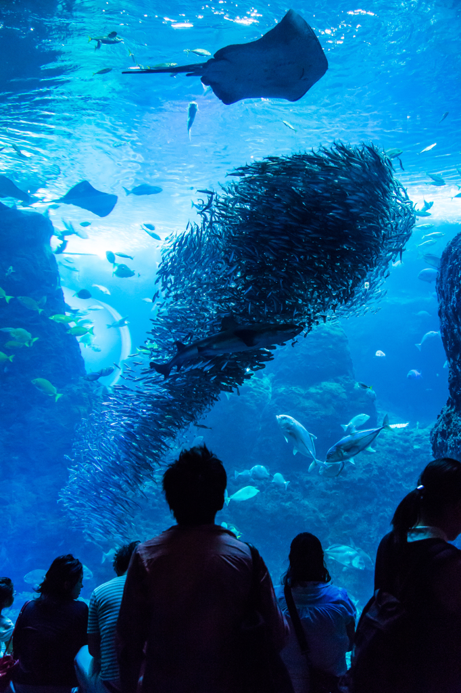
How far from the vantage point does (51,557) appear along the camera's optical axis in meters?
9.50

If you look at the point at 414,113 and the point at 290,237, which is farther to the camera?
the point at 414,113

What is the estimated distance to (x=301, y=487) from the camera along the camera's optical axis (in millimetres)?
12703

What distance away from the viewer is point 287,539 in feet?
38.7

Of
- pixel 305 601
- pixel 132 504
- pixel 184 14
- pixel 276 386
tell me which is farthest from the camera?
pixel 276 386

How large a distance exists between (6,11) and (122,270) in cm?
728

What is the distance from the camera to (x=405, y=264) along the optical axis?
39.2m

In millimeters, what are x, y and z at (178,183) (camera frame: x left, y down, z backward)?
(2980, -9247, -19672)

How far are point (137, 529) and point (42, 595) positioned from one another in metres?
9.06

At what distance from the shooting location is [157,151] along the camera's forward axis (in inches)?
626

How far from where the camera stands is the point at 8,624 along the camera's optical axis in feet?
9.47

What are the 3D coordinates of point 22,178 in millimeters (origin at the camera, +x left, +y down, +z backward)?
(10649, -8606, -17719)

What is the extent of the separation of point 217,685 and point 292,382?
53.7 feet

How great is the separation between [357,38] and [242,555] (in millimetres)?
13353

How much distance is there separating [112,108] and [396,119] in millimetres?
11249

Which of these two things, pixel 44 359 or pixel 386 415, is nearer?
pixel 386 415

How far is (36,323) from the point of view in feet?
39.9

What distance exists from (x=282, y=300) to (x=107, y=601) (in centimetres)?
300

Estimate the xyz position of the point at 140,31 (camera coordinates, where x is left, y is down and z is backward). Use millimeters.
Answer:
(2400, -8430, -9266)

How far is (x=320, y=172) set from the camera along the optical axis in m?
3.66

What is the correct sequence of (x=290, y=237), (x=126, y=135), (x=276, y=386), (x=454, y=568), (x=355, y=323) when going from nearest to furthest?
(x=454, y=568), (x=290, y=237), (x=126, y=135), (x=276, y=386), (x=355, y=323)

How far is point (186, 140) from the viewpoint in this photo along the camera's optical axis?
15.1 metres

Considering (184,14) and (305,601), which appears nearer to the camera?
(305,601)
